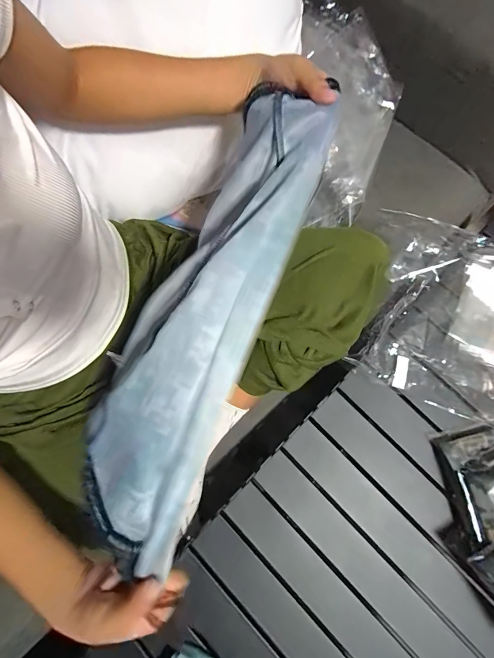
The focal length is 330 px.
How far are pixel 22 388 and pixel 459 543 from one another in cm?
57.4

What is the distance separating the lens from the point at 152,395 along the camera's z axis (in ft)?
0.804

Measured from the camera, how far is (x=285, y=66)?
1.033 ft

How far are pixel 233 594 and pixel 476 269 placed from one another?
57.0cm

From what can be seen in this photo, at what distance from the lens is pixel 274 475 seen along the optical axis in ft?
1.512

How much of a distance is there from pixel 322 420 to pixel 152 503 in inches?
10.89

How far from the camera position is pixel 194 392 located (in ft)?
0.824

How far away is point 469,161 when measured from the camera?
0.579 m

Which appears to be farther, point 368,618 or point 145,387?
point 368,618

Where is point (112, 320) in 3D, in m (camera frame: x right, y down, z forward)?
(-0.163, -0.010, 0.401)

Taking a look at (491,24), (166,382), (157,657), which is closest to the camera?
(166,382)

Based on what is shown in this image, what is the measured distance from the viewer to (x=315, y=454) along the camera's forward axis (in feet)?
1.522

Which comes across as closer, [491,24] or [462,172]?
[491,24]

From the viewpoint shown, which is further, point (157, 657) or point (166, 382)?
point (157, 657)

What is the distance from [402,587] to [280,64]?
62.3 centimetres

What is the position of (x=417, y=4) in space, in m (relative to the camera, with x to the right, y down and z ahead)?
(0.255, -0.486, 0.491)

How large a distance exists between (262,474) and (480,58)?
67.5cm

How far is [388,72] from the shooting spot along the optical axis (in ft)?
1.802

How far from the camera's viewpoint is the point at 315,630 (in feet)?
1.378

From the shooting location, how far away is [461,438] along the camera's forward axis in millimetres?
453

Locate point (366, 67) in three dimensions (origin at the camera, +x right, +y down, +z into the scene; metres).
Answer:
(0.201, -0.439, 0.551)

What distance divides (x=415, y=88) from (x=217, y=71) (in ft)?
1.334

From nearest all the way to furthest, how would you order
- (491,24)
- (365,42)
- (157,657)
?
1. (157,657)
2. (491,24)
3. (365,42)
